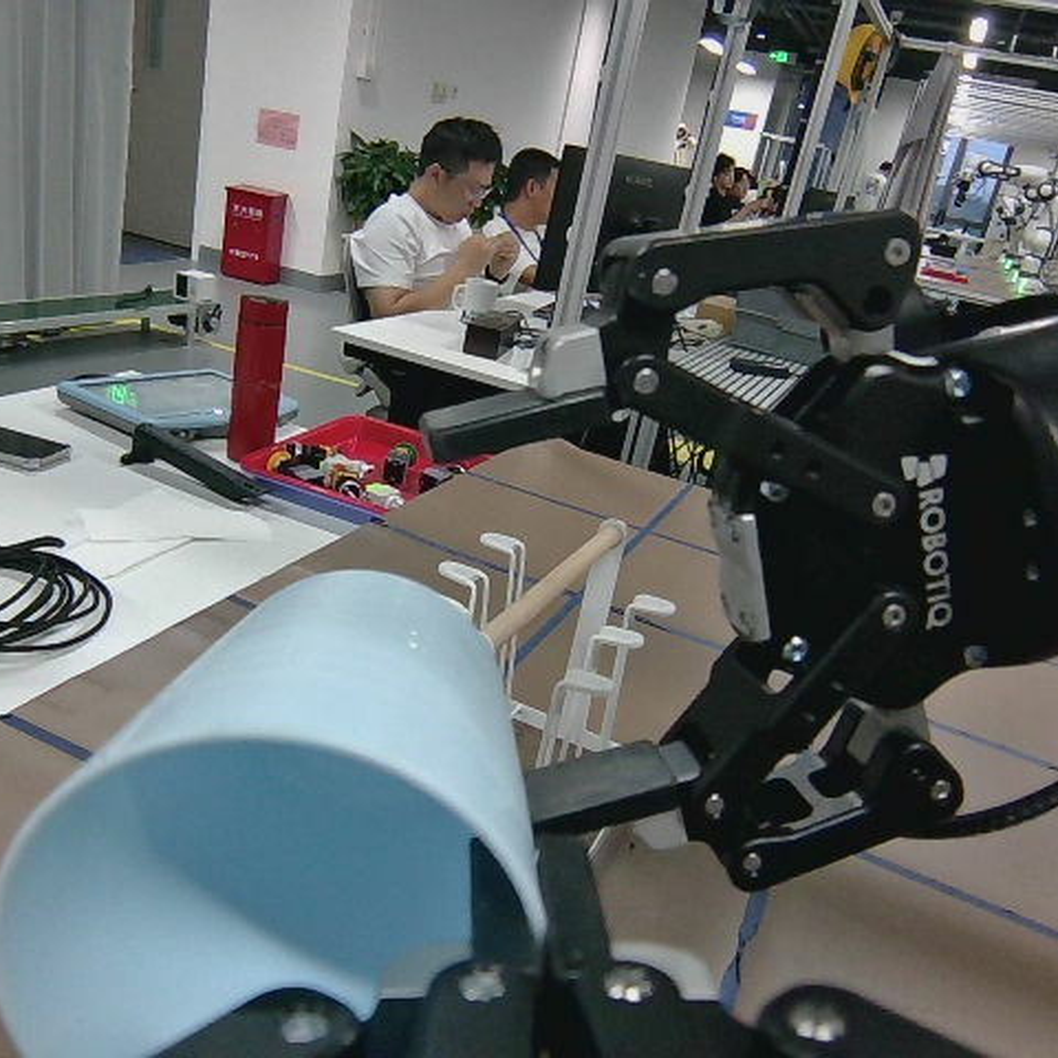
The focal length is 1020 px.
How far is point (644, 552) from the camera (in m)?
1.147
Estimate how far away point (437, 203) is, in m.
2.652
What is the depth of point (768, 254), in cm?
19.5
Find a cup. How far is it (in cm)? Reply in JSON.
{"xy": [274, 832], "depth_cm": 19.0}
